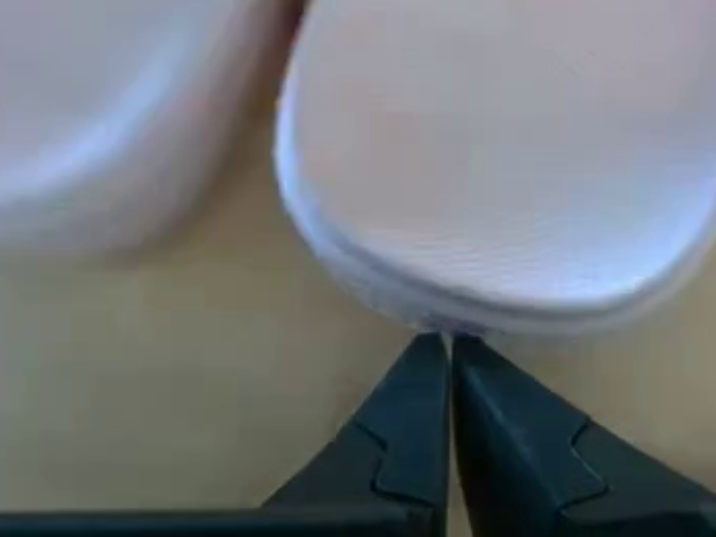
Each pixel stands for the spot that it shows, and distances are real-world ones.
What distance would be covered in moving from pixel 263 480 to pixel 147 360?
0.112ft

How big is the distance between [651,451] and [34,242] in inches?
4.86

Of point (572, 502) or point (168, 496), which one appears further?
point (168, 496)

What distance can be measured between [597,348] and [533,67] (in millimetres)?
55

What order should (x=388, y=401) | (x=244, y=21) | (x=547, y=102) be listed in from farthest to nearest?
1. (x=244, y=21)
2. (x=547, y=102)
3. (x=388, y=401)

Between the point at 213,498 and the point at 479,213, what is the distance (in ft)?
0.253

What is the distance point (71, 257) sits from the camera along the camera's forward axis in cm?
14.5

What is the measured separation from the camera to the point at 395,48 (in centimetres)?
10.7

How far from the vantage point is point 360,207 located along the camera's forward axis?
0.101m

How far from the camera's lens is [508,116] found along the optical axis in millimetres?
103

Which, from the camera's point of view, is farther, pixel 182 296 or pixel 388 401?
pixel 182 296

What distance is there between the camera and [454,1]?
10.8 centimetres

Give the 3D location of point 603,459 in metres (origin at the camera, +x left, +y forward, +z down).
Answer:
(-0.025, 0.066, 0.019)

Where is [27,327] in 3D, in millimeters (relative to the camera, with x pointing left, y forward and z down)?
(69, 146, 12)

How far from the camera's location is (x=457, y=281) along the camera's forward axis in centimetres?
9.7

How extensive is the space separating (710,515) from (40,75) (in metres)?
0.126

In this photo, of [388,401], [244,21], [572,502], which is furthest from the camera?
[244,21]

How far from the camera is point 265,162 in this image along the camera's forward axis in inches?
5.72

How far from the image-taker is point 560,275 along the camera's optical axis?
97 mm

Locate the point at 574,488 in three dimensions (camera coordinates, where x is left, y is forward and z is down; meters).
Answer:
(-0.020, 0.061, 0.020)

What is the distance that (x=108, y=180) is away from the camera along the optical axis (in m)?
0.121

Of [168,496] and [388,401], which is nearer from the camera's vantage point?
[388,401]

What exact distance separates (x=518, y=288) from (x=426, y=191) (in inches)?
0.78
